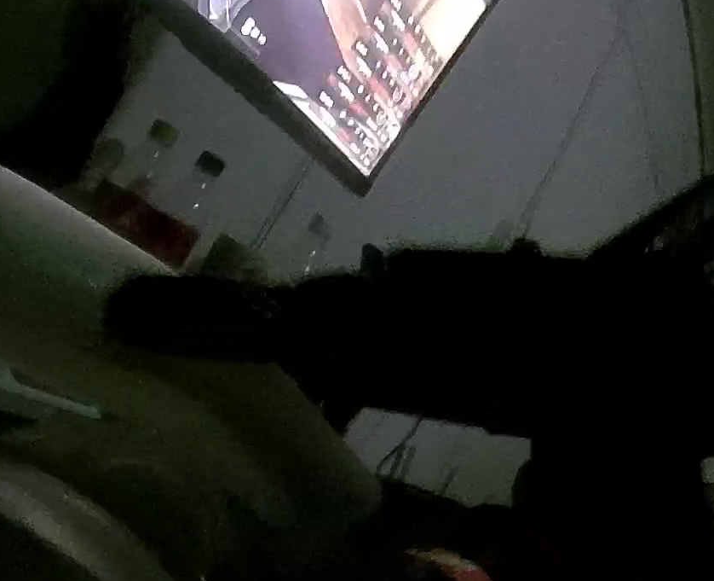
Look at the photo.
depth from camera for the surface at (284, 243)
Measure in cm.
83.0 cm
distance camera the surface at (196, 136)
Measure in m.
0.700 m
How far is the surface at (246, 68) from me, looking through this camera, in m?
0.436 m
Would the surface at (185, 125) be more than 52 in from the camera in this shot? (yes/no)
no
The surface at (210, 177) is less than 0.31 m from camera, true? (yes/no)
no
